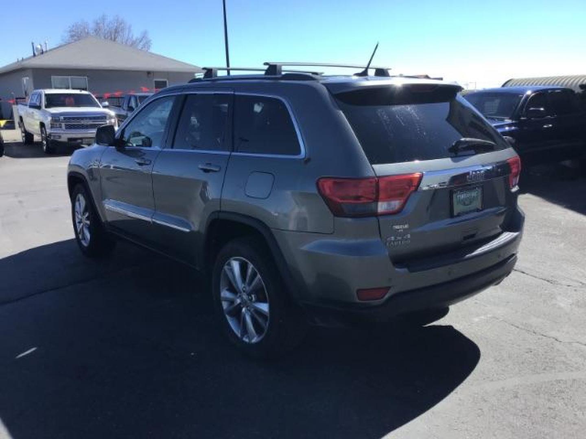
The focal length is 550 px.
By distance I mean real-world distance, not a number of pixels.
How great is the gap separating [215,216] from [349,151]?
3.98 ft

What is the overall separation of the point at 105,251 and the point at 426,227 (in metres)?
4.16

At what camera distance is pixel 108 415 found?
10.6 ft

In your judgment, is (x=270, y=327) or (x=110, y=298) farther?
(x=110, y=298)

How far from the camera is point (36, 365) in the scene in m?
3.82

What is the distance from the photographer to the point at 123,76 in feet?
113

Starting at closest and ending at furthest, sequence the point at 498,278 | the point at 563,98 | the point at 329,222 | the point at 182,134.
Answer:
1. the point at 329,222
2. the point at 498,278
3. the point at 182,134
4. the point at 563,98

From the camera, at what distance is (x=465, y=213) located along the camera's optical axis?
3.51 meters

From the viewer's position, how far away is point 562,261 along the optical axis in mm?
5922

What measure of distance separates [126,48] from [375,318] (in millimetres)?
37086

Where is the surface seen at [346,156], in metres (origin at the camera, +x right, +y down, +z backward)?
(0.31, -0.36, -3.16)

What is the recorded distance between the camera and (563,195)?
9.25 meters

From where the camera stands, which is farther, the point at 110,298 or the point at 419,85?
the point at 110,298

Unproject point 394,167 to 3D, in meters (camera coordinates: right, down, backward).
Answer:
(0.59, -0.30, -3.19)

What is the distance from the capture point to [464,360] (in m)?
3.79

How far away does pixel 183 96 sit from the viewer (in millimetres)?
4633

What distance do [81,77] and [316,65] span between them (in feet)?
105

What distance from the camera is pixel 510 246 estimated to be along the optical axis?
379cm

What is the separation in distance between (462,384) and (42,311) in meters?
3.46

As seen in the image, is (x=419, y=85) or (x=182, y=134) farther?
(x=182, y=134)

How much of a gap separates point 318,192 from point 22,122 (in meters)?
21.2

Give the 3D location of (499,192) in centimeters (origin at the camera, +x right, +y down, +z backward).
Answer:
(141, -18, -377)

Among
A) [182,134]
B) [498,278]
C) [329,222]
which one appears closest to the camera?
[329,222]
